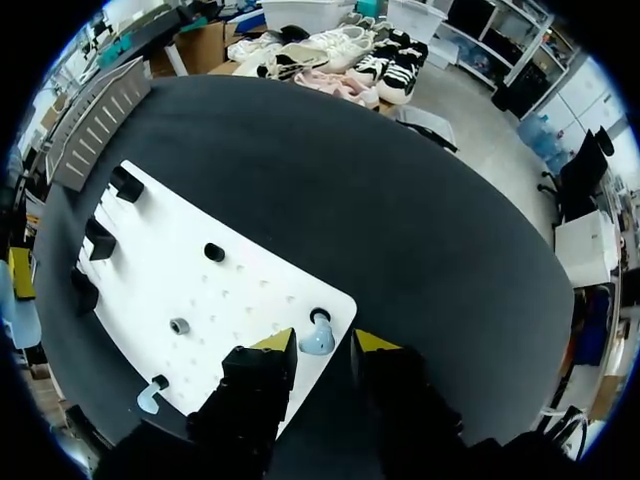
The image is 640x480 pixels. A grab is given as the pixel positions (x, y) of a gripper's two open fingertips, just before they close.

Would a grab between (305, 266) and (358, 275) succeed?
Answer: No

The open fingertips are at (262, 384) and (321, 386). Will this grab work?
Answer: No

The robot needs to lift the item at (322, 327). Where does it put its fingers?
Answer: [[286, 326], [347, 325]]

